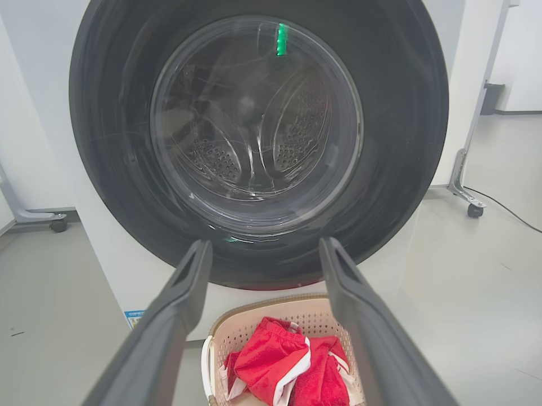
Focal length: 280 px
farther-by the spot at pixel (540,127) vs the spot at pixel (330,138) (centimetres):
175.3
camera proximity the spot at pixel (516,51) vs the spot at pixel (4,359):
spot at pixel (4,359)
the spot at pixel (349,300) depth (centimetres):
7.4
farther from viewpoint the spot at pixel (223,132) vs the spot at pixel (410,53):
spot at pixel (223,132)
